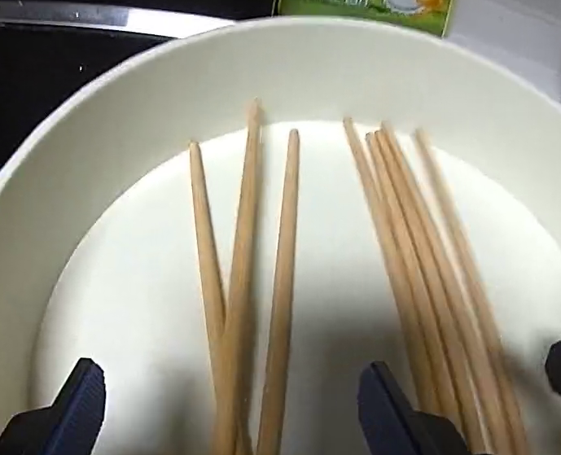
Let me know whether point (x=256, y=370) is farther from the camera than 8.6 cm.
yes
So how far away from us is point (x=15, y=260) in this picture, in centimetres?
15.2 cm
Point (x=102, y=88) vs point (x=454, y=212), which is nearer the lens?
point (x=102, y=88)
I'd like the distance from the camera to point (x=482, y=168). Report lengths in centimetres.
25.0 cm
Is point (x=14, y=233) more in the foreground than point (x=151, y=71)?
yes
